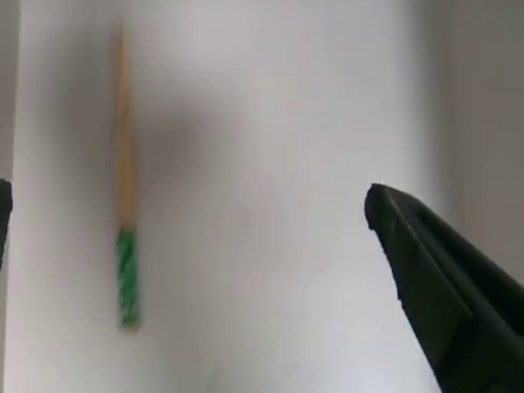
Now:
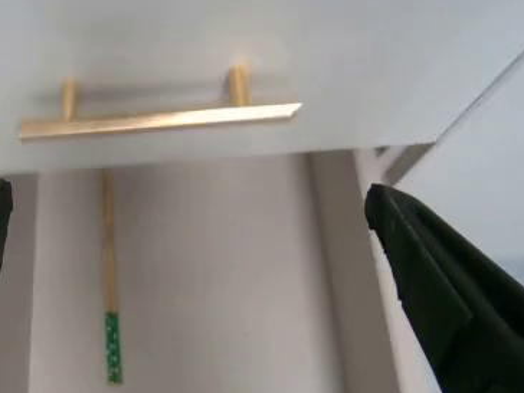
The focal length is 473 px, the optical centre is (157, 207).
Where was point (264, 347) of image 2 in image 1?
[341, 290]
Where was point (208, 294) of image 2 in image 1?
[263, 212]
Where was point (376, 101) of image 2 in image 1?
out of view
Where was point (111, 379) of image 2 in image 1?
[123, 322]
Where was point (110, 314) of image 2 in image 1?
[123, 233]
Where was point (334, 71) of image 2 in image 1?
out of view
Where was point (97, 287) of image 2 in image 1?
[105, 194]
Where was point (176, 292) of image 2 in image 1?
[218, 207]
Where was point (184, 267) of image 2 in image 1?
[231, 172]
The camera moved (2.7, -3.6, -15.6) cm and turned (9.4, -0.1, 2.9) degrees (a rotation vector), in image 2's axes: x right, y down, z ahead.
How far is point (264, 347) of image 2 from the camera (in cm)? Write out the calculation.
Same point in image 1: (341, 290)
Lens distortion: small
With the camera's turn undone = (341, 290) rotated by (-9.4, 0.1, -2.9) degrees = (356, 363)
Shift in x = 356 − 264 = 92 px
Pixels from centre = 356 − 157 = 199 px
Depth = (focal length × move right − pixels from centre × move ahead) / shift = (473 × 2.7 − 199 × (-15.6)) / 92 = (1277.1 − (-3104.4)) / 92 = 4381.5 / 92 = 47.6 cm
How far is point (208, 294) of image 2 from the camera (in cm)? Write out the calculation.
Same point in image 1: (263, 212)
Lens distortion: small
With the camera's turn undone = (263, 212) rotated by (-9.4, 0.1, -2.9) degrees = (268, 285)
Shift in x = 268 − 208 = 60 px
Pixels from centre = 268 − 157 = 111 px
Depth = (focal length × move right − pixels from centre × move ahead) / shift = (473 × 2.7 − 111 × (-15.6)) / 60 = (1277.1 − (-1731.6)) / 60 = 3008.7 / 60 = 50.1 cm
